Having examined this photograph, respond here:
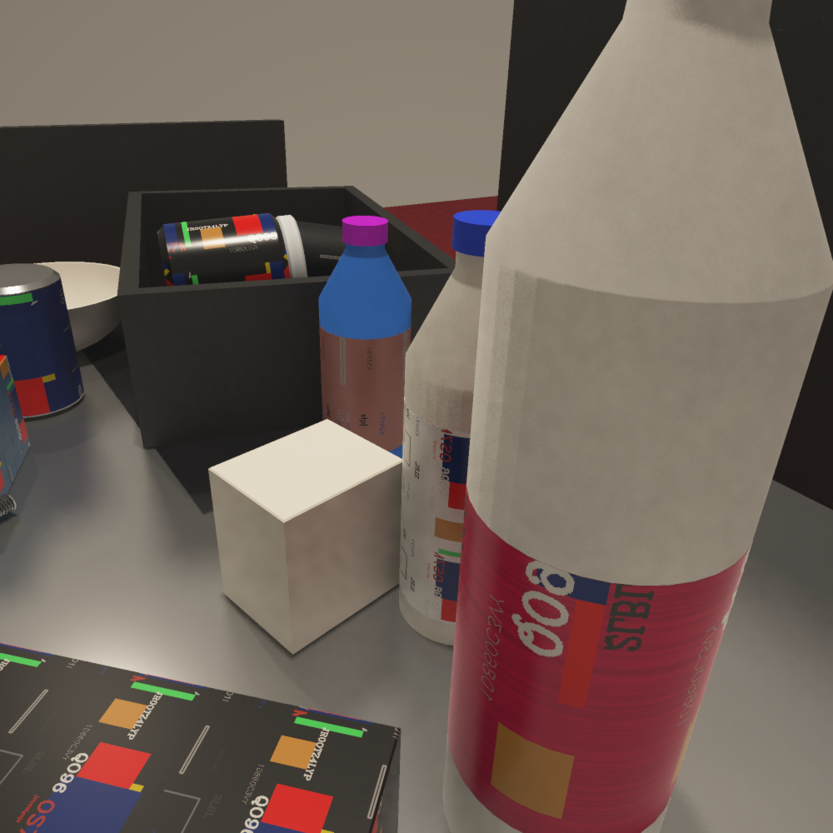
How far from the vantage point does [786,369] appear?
0.163 meters

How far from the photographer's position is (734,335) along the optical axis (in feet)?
0.499

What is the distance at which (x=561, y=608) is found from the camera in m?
0.194

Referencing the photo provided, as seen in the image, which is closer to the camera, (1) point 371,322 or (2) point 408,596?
(2) point 408,596

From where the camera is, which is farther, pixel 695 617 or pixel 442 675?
pixel 442 675

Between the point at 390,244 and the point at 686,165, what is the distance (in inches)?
22.61

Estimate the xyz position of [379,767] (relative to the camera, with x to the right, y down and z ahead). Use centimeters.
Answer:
(-1.2, 11.5, 23.1)

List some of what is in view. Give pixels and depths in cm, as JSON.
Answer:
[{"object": "box", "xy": [308, 530], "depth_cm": 33.5}]

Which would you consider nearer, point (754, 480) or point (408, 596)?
point (754, 480)

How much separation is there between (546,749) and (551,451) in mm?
105

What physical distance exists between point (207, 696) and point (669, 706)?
0.157 m

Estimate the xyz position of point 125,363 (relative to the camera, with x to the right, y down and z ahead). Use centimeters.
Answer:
(-27.7, -5.0, 66.8)

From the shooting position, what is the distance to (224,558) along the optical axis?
381 millimetres

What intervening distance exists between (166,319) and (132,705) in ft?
1.011

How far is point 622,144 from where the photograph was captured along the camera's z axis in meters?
0.153

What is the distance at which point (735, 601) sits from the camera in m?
0.406

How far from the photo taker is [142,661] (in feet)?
1.159

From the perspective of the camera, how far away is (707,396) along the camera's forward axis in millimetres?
159
